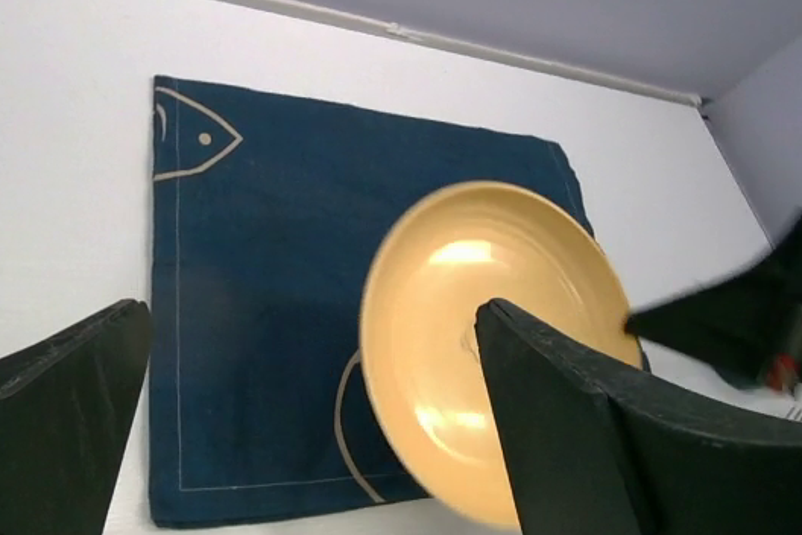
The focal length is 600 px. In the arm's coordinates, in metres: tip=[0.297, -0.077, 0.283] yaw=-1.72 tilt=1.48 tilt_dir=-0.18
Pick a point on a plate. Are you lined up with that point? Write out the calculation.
Plate: at (476, 242)
Where the gripper would land, going straight down: (162, 494)
Gap right in the picture ~ 0.157 m
Gap up in the picture ~ 0.140 m
Picture right, in the arm's axes = (cos(yaw), sin(yaw)) = (cos(-1.72), sin(-1.72)) = (-0.149, -0.989)
Picture up, in the arm's axes = (-sin(yaw), cos(yaw)) = (0.989, -0.149)
Move = gap right * picture right + gap up * picture up = 0.157 * (-0.149, -0.989) + 0.140 * (0.989, -0.149) = (0.115, -0.176) m
Goal = tip + move = (0.297, -0.077) + (0.115, -0.176) = (0.412, -0.253) m
Distance to move = sqrt(0.115**2 + (-0.176)**2) = 0.210 m
Lined up (within 0.02 m)? 0.210 >= 0.02, so no
